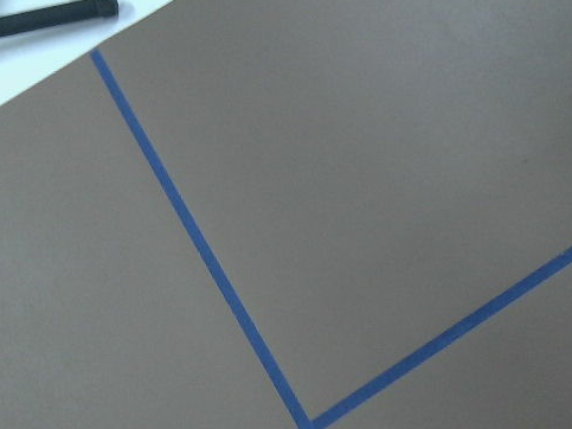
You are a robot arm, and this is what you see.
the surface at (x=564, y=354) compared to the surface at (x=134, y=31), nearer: the surface at (x=564, y=354)
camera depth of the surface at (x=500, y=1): 493 mm
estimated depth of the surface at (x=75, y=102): 536 mm
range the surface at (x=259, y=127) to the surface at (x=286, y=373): 214 mm
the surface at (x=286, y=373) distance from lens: 420 mm
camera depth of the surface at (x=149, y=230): 479 mm
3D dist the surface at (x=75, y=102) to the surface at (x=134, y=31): 90 mm
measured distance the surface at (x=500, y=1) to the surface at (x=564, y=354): 312 mm
